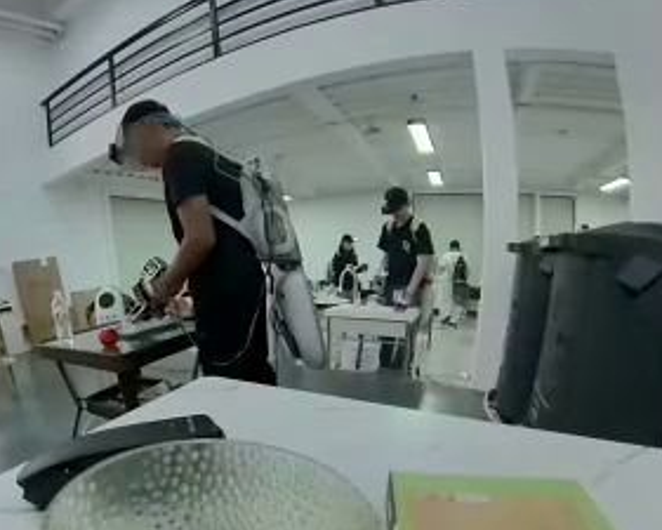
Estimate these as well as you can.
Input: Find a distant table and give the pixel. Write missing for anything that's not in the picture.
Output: [118, 347]
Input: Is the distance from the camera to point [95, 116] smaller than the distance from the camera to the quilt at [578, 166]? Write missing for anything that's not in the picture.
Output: missing
